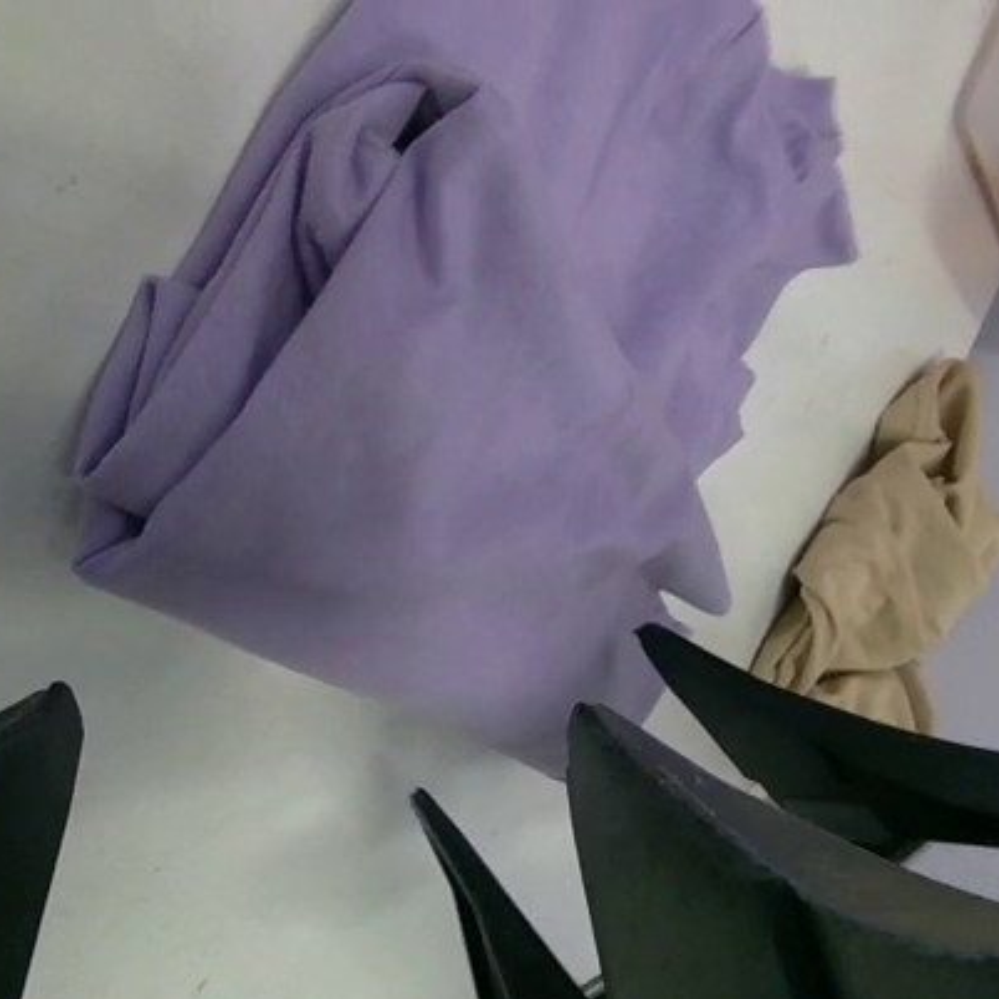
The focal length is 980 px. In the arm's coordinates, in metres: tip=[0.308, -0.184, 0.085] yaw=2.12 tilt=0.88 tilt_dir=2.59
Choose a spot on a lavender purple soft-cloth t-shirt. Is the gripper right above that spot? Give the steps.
Lavender purple soft-cloth t-shirt: at (416, 411)
Where the gripper would land: (125, 602)
Error right in the image ≈ 0.055 m
Error up in the image ≈ 0.029 m
Image right, in the arm's axes = (cos(yaw), sin(yaw)) = (cos(2.12), sin(2.12)) = (-0.522, 0.853)
Image up, in the arm's axes = (-sin(yaw), cos(yaw)) = (-0.853, -0.522)
Move = error right * image right + error up * image up = 0.055 * (-0.522, 0.853) + 0.029 * (-0.853, -0.522) = (-0.053, 0.032) m
Goal = tip + move = (0.308, -0.184) + (-0.053, 0.032) = (0.255, -0.152) m
Distance to move = sqrt((-0.053)^2 + 0.032^2) = 0.062 m
Lined up (within 0.02 m)? 0.062 >= 0.02, so no
